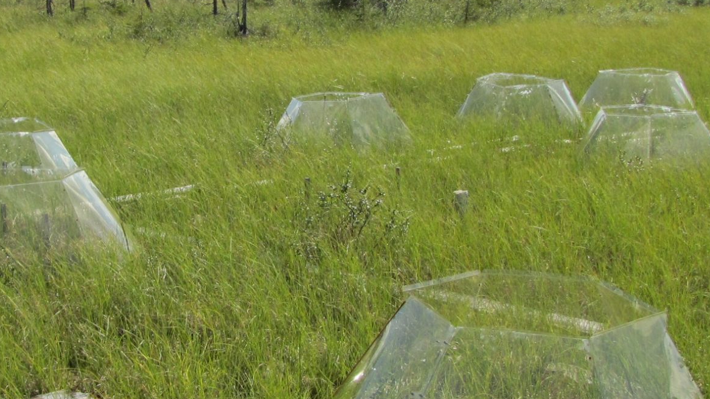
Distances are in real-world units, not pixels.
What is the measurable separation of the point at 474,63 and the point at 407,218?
8.16 m

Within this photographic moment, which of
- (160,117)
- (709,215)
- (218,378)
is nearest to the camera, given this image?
(218,378)

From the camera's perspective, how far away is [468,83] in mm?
11280

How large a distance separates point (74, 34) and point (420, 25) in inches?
307

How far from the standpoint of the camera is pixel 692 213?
5450 mm

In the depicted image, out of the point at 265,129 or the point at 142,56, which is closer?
the point at 265,129

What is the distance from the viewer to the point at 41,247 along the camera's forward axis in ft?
14.4

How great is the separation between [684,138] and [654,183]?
0.91m

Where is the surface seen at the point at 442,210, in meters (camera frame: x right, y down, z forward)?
(0.52, 0.07, 5.50)

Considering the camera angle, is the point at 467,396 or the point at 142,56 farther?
the point at 142,56

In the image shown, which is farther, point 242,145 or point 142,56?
point 142,56

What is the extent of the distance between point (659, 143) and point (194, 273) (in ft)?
12.9

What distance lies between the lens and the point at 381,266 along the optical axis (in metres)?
4.43

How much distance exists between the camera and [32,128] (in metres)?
5.37

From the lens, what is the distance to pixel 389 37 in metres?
16.7

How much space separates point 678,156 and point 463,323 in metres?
4.30

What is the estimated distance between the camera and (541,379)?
2.67 metres

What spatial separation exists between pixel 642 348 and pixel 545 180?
339cm

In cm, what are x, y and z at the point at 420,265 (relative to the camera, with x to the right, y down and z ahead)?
(32, 33, 449)

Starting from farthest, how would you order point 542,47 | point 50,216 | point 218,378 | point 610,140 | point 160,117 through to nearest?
point 542,47 → point 160,117 → point 610,140 → point 50,216 → point 218,378

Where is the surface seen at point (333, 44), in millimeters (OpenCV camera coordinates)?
(-423, -2767, 15434)

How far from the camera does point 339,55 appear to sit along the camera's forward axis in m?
13.6

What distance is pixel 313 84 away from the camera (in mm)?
10755
